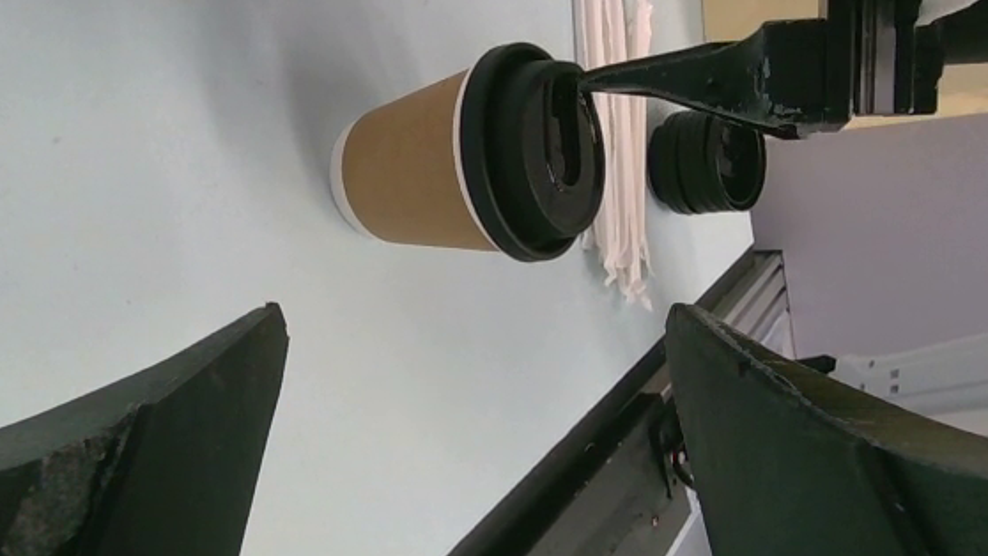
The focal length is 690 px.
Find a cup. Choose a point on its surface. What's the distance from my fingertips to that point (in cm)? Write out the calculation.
Where the fingertips would meet: at (472, 321), depth ~ 14.9 cm
Cup: at (484, 162), depth ~ 25.4 cm
Ahead = object depth - fingertip depth = 25.4 - 14.9 = 10.5 cm
Right of the fingertips ~ 0.3 cm
Down from the fingertips ~ -4.6 cm
Total distance = sqrt(ahead**2 + right**2 + down**2) = sqrt(10.5**2 + 0.3**2 + (-4.6)**2) = 11.5 cm
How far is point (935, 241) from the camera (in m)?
0.76
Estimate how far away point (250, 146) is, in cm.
29.2
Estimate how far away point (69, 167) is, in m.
0.23
